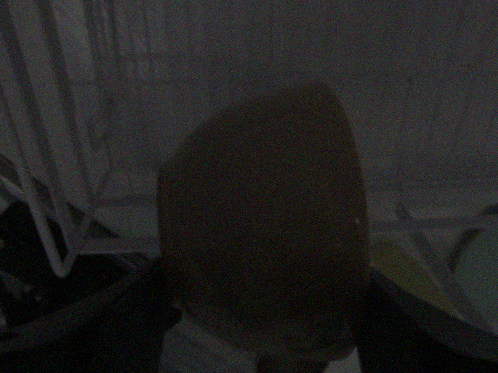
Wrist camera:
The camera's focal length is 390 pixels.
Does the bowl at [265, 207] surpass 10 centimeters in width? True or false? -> false
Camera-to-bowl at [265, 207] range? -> 11.6 centimeters
